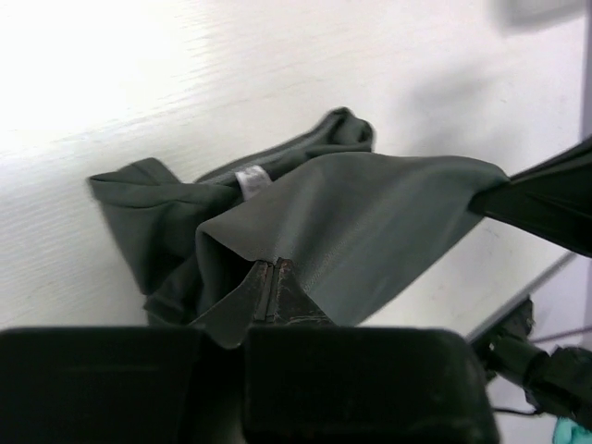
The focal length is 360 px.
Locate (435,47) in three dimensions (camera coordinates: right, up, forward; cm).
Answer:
(14.3, 17.5, 35.3)

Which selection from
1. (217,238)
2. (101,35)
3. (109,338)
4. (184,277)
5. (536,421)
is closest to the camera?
(109,338)

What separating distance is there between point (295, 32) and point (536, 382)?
1.626 ft

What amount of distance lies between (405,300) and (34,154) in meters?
0.38

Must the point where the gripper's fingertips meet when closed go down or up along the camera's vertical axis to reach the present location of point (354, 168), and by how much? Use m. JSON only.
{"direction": "up", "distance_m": 0.051}

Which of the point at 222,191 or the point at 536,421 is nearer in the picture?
the point at 222,191

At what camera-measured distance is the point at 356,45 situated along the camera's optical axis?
30.7cm

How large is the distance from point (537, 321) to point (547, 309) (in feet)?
0.09

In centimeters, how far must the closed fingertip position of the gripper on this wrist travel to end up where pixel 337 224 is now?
6.2

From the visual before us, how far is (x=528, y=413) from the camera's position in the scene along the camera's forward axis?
0.65 m

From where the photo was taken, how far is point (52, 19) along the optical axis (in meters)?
0.20

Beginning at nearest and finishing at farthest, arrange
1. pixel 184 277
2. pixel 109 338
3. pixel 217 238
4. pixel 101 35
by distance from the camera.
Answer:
1. pixel 109 338
2. pixel 217 238
3. pixel 101 35
4. pixel 184 277

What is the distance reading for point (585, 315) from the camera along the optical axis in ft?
2.31

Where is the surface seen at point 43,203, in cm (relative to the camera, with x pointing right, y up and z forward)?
(-15.0, 1.4, 22.1)

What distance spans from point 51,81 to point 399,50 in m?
0.28

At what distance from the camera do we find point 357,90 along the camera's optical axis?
318mm

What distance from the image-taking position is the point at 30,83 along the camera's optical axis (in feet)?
0.67

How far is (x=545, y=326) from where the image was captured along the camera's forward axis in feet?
2.08

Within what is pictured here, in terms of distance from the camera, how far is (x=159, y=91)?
0.24 metres

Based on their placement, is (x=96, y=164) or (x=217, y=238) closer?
(x=217, y=238)

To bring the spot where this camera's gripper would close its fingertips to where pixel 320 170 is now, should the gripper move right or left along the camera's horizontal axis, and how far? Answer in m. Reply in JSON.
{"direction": "right", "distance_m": 0.024}

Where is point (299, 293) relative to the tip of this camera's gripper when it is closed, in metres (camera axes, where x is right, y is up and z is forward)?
(0.008, -0.002, -0.047)

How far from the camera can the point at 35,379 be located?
32 mm

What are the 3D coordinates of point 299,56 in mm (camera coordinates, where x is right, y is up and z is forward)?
(8, 132, 283)

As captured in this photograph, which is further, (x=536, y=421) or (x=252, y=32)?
(x=536, y=421)

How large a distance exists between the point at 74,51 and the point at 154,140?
66 millimetres

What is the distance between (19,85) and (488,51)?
0.43 m
